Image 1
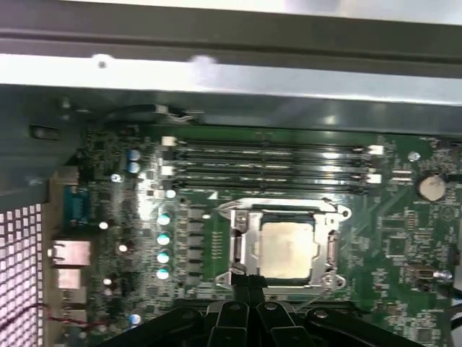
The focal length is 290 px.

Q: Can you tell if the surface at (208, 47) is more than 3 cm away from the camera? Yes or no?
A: Yes.
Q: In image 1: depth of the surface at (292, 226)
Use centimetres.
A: 21.8 cm.
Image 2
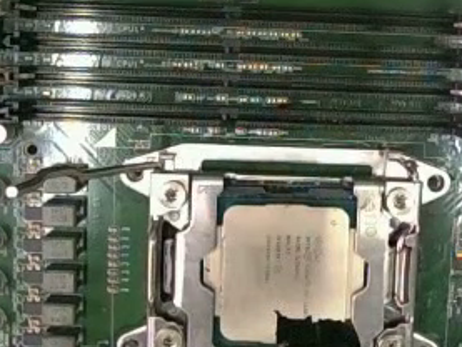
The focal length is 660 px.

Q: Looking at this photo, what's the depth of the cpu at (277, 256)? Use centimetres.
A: 20.8 cm.
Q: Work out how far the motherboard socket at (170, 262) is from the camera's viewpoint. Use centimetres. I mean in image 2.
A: 21.3 cm.
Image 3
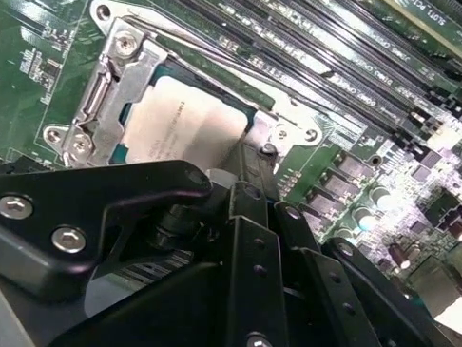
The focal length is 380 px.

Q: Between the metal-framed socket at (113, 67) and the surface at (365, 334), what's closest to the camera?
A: The surface at (365, 334).
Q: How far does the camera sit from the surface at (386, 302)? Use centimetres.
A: 10.5 cm.
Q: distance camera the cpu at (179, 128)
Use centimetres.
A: 15.4 cm.
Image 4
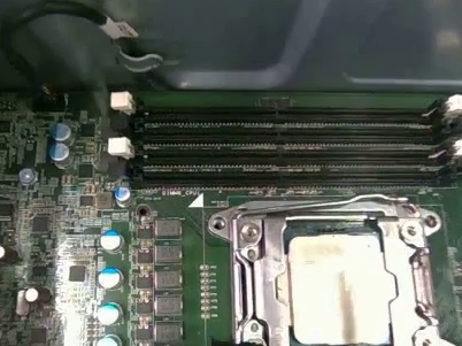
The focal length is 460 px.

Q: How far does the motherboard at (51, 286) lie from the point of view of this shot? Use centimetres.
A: 18.3 cm.
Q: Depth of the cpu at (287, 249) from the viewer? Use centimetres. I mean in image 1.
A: 21.9 cm.
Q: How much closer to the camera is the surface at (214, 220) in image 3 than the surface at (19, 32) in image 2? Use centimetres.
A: 8.2 cm.
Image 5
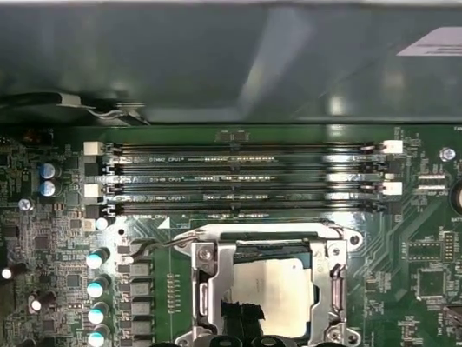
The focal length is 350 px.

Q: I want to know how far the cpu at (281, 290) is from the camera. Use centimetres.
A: 18.2 cm.
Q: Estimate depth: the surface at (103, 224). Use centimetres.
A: 17.6 cm.
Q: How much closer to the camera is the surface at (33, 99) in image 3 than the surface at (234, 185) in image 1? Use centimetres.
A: 6.6 cm.
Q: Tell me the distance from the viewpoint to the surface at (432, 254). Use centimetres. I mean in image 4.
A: 20.4 cm.
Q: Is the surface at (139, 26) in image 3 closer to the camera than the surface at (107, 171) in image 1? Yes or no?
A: Yes.
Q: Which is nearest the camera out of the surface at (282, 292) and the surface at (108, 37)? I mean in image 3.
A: The surface at (282, 292).
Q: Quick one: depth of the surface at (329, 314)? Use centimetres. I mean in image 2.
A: 21.0 cm.
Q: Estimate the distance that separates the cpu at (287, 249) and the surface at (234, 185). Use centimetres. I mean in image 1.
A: 6.4 cm.
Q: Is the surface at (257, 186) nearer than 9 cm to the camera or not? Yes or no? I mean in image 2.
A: No.
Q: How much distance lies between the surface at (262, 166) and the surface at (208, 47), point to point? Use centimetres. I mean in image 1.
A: 15.8 cm.
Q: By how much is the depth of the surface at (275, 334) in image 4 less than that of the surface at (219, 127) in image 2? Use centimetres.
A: 2.8 cm.
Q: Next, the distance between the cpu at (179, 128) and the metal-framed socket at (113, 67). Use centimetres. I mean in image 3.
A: 3.5 cm.
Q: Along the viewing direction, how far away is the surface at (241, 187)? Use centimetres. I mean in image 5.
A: 18.7 cm.
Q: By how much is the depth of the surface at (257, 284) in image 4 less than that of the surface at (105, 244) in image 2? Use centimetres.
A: 3.1 cm.
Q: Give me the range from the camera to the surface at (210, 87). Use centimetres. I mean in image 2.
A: 20.6 cm.
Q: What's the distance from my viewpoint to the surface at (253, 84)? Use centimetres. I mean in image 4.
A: 21.8 cm.
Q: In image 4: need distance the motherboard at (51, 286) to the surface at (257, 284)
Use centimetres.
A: 8.6 cm.
